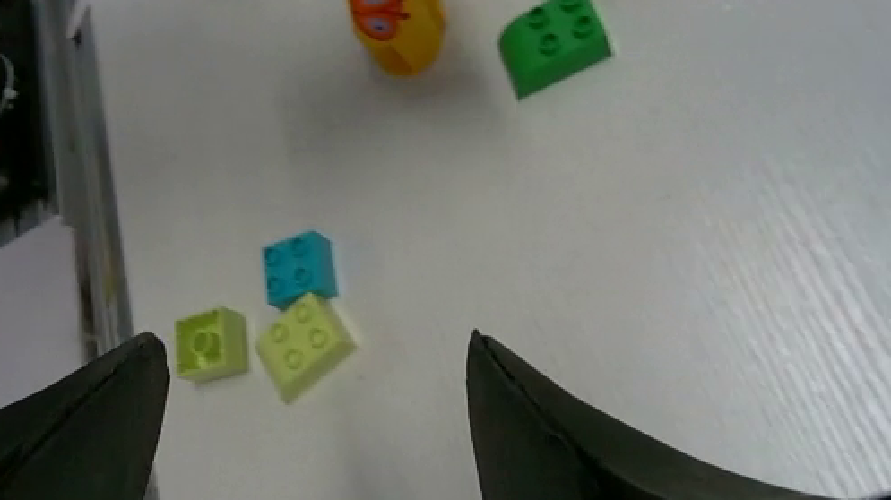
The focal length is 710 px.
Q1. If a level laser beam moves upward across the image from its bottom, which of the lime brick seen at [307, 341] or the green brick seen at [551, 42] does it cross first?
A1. The lime brick

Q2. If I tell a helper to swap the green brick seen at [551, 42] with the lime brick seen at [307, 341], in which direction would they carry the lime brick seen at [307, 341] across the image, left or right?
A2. Right

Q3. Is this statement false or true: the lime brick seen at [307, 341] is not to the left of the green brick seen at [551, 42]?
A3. False

